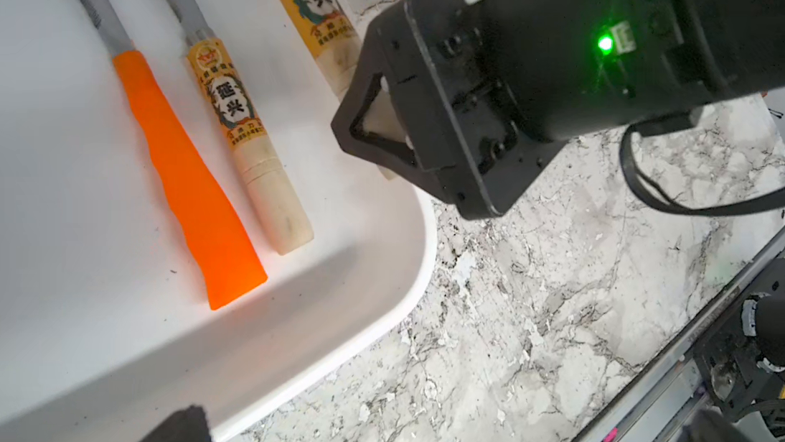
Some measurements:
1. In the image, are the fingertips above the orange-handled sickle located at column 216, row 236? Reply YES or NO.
NO
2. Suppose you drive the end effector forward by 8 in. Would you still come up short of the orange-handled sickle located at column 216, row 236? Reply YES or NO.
NO
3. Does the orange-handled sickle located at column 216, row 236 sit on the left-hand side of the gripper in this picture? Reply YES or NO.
YES
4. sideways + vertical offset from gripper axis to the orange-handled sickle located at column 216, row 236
left by 4.6 in, down by 2.6 in
